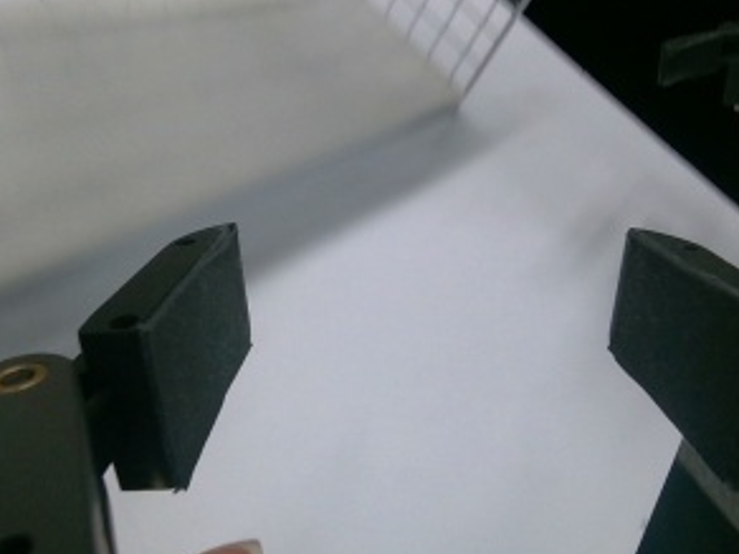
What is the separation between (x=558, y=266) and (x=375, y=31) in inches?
9.02

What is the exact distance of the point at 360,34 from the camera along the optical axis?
415 millimetres

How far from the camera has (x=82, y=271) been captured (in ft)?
0.778

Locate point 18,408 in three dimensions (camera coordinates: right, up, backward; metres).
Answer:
(-0.041, -0.015, -0.066)

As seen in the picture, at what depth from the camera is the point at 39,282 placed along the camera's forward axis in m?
0.227

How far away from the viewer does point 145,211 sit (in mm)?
250

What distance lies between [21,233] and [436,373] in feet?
0.634

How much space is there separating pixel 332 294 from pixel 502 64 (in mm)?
351

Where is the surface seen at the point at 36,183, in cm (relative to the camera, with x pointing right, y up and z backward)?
(-14.0, 3.9, -23.7)

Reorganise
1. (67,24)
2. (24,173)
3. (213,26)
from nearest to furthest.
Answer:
(24,173) < (67,24) < (213,26)

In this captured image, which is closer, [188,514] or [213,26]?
[188,514]

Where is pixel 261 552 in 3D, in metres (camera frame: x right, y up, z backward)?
(-0.039, -0.100, -0.201)

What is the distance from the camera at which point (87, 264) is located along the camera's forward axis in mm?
241

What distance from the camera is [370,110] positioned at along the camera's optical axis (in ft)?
1.194

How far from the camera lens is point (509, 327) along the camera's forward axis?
0.322 m

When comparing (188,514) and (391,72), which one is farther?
(391,72)

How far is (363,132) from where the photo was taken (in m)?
0.348

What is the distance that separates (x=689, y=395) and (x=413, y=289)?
0.224 meters

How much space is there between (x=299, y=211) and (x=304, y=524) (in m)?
0.162

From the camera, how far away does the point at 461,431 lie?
267 mm

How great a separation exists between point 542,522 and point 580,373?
0.100m

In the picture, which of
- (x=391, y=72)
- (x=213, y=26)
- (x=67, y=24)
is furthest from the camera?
(x=391, y=72)
